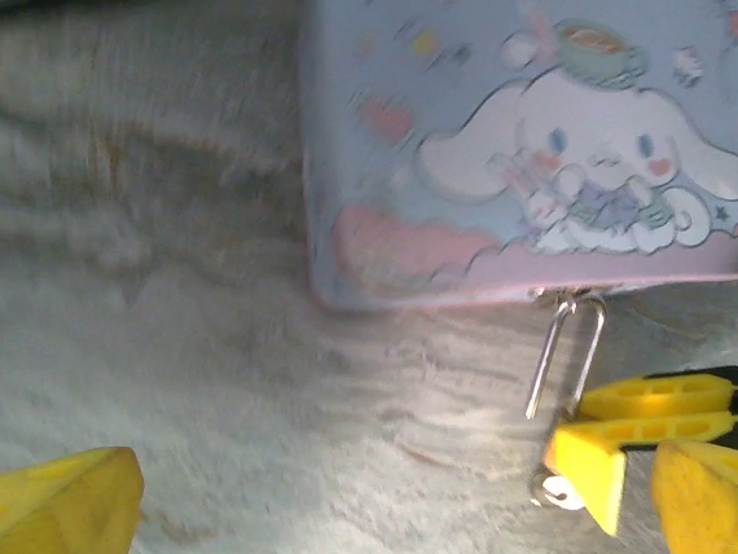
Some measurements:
What's the depth to the surface at (641, 461), in cm?
17.1
How much more distant than the surface at (117, 338) is the surface at (438, 311), in cm?
3.3
Not the pixel distance, the real one: how far is the surface at (641, 461) from the surface at (143, 210), in cm?
20.2
